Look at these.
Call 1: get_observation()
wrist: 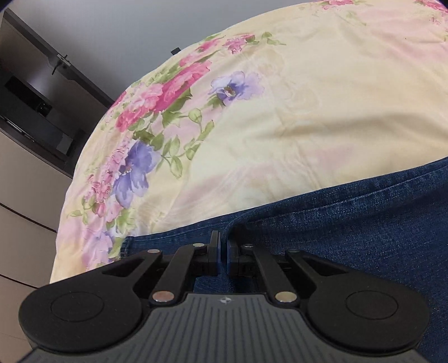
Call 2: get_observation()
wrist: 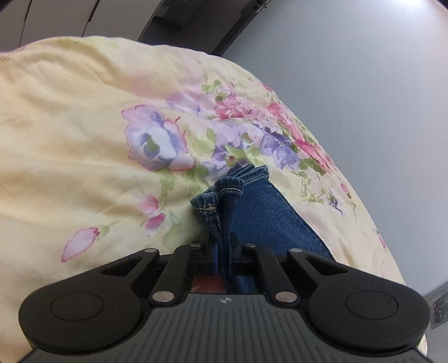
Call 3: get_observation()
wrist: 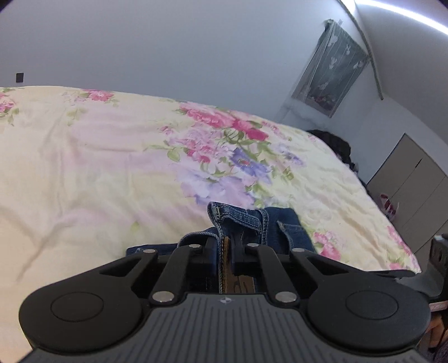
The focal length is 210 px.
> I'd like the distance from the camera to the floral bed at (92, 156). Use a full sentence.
The depth of the floral bed at (92, 156) is 30.1 cm.
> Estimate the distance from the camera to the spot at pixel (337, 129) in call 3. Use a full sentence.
The spot at pixel (337, 129) in call 3 sits 257.0 cm from the camera.
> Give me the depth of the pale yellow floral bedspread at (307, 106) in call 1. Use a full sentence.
The picture puts the pale yellow floral bedspread at (307, 106) in call 1 at a depth of 20.6 cm.
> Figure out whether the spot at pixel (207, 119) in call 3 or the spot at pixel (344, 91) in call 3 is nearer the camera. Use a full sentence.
Depth-wise, of the spot at pixel (344, 91) in call 3 and the spot at pixel (207, 119) in call 3, the nearer is the spot at pixel (207, 119) in call 3.
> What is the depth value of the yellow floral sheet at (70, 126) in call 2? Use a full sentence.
Relative to the camera, the yellow floral sheet at (70, 126) in call 2 sits at a depth of 12.2 cm.
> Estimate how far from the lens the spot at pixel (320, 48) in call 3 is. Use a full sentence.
The picture puts the spot at pixel (320, 48) in call 3 at a depth of 162.6 cm.
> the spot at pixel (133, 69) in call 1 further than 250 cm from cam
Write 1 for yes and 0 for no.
0
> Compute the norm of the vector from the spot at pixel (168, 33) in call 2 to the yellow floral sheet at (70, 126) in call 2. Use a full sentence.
The direct distance between the spot at pixel (168, 33) in call 2 and the yellow floral sheet at (70, 126) in call 2 works out to 344.4 cm.
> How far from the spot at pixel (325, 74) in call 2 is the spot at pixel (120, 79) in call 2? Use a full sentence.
The spot at pixel (325, 74) in call 2 lies at a distance from the spot at pixel (120, 79) in call 2 of about 180.0 cm.
